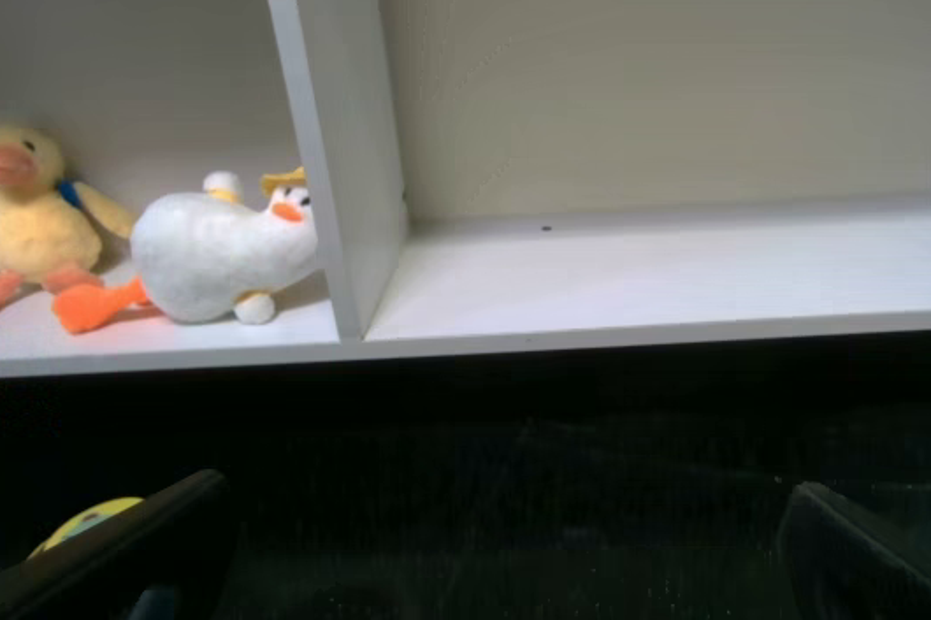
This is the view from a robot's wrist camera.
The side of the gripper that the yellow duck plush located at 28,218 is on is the left.
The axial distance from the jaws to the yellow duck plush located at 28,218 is twenty-nine centimetres.
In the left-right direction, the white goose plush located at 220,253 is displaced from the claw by sixteen centimetres left.
